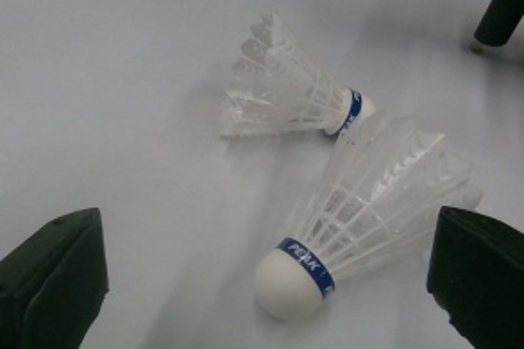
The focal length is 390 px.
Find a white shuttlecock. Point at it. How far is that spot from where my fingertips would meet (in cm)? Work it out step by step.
Where the fingertips would meet: at (260, 228), depth ≈ 11.4 cm
White shuttlecock: at (394, 176), depth ≈ 13.7 cm
Ahead = object depth - fingertip depth = 13.7 - 11.4 = 2.3 cm
Right of the fingertips ≈ 4.9 cm
Down from the fingertips ≈ -1.7 cm
Total distance = sqrt(ahead^2 + right^2 + down^2) = sqrt(2.3^2 + 4.9^2 + (-1.7)^2) = 5.7 cm
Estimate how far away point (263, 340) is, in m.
0.143
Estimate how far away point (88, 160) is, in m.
0.187
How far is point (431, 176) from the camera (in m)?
0.135
